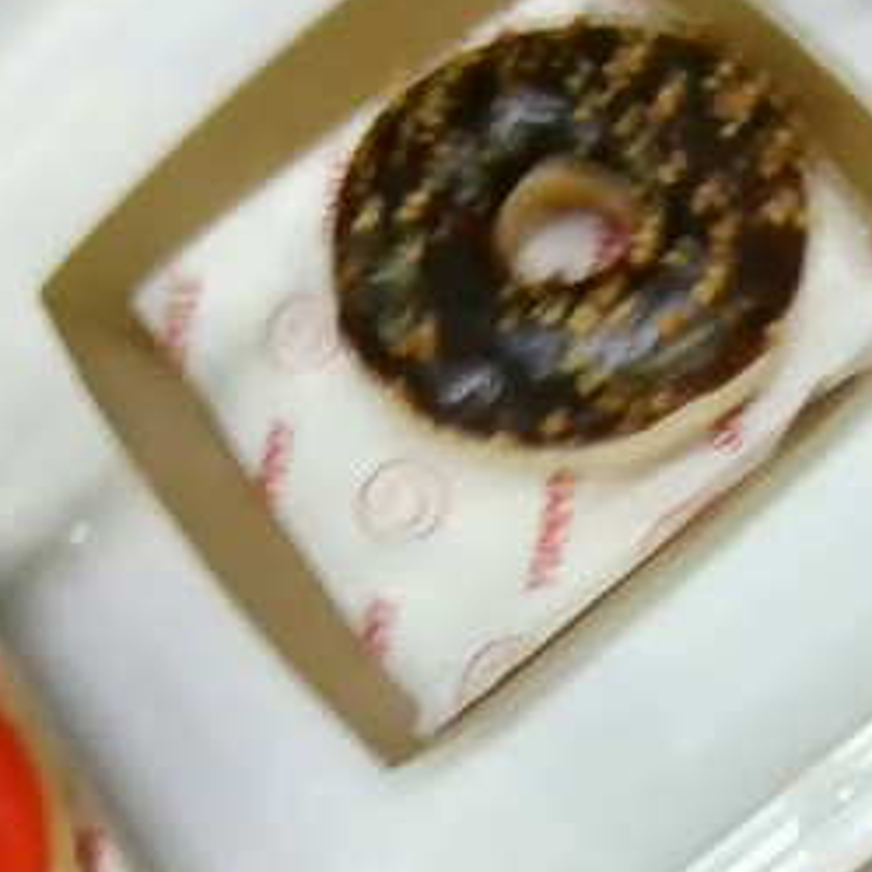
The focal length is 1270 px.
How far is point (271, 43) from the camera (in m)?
0.277
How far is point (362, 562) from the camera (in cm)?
25.3
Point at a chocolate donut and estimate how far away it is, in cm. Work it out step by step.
Pixel: (649, 127)
Opposite edges: (334, 243), (803, 243)
Span in the image = 803 − 334 = 469 px
Real span ≈ 8.7 cm
Depth = focal length × real span / span in the image = 1270 × 8.7 / 469 = 23.6 cm
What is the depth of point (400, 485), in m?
0.253
